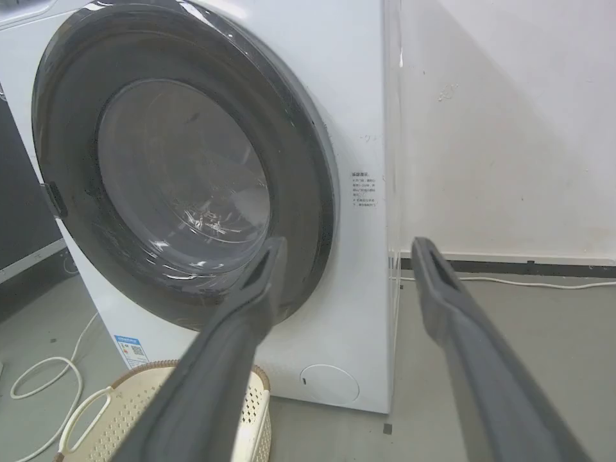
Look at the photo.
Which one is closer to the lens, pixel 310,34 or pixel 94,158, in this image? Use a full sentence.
Of pixel 94,158 and pixel 310,34, the one nearer the lens is pixel 310,34.
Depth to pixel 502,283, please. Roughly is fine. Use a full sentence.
Judging by eye, pixel 502,283 is 893 mm from the camera.
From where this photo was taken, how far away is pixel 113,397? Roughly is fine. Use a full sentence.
Pixel 113,397 is at a depth of 579 mm.
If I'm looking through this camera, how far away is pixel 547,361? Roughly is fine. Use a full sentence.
The depth of pixel 547,361 is 639 mm.
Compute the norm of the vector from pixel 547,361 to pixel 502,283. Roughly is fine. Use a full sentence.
The distance of pixel 547,361 from pixel 502,283 is about 292 mm.
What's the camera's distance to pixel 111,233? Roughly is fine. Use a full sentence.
From where the picture was taken, pixel 111,233 is about 564 mm away.
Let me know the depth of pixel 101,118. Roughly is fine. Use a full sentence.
Pixel 101,118 is at a depth of 493 mm.
